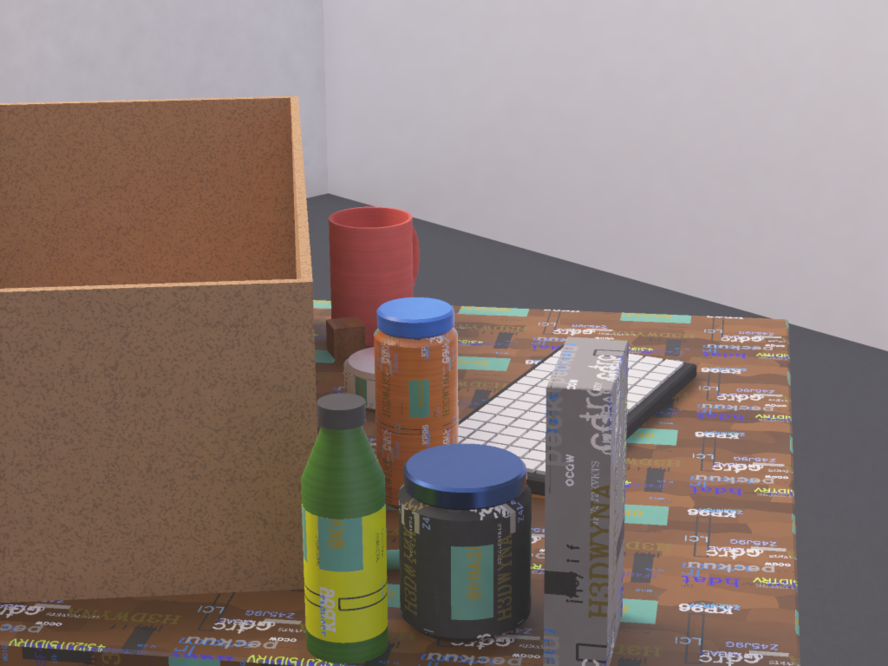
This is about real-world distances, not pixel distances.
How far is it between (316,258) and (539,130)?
701 mm

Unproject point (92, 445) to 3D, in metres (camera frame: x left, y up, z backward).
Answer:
(0.233, -0.074, -1.286)

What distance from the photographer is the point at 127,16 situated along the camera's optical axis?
534.3 cm

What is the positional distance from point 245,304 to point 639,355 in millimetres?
561

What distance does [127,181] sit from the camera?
183.5 centimetres

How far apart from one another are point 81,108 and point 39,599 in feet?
2.067

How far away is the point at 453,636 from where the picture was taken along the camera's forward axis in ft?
4.100

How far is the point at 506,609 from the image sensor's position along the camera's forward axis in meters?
1.252

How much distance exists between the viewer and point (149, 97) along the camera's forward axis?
214.77 inches

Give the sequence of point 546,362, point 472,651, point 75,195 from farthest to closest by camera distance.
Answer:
point 75,195 > point 546,362 > point 472,651

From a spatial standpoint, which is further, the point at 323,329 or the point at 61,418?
the point at 323,329

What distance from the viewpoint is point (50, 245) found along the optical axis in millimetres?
1848

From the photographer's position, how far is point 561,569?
118.8 cm

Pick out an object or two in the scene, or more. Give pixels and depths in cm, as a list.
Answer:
- box (584, 501): 117.1 cm
- bottle (344, 538): 120.3 cm

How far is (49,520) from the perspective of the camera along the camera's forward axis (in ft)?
4.267

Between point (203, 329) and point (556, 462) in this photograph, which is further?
point (203, 329)

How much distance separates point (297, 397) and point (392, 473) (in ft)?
0.587

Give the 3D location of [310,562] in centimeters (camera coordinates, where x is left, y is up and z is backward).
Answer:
(8.4, -14.4, -122.0)
